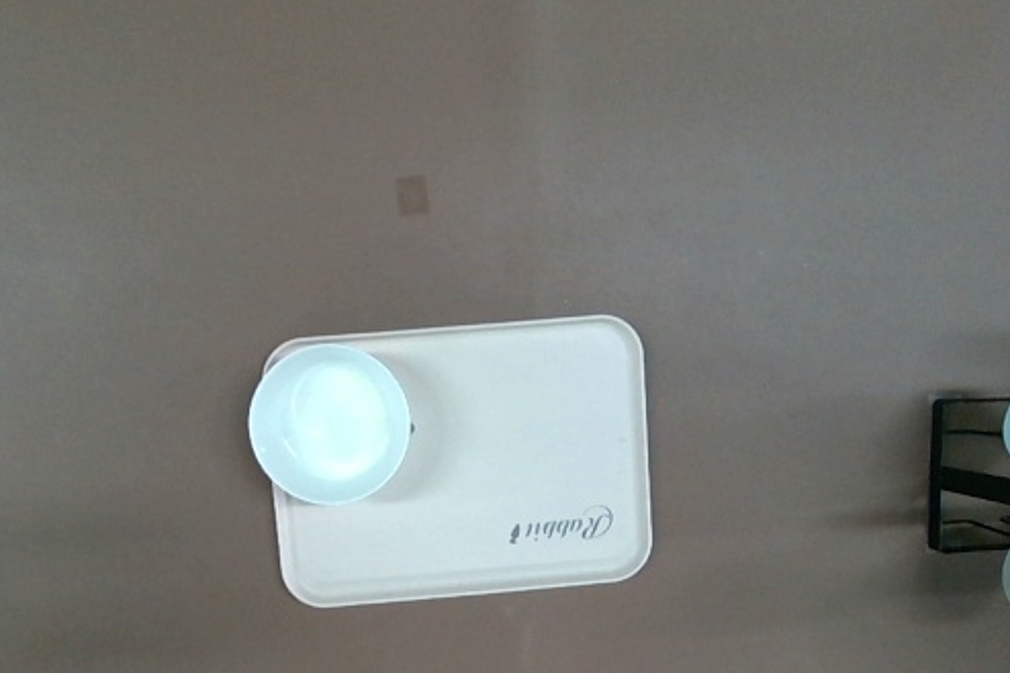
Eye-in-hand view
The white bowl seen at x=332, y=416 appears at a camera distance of 62.2 centimetres.
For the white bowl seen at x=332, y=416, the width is 12.0 centimetres.
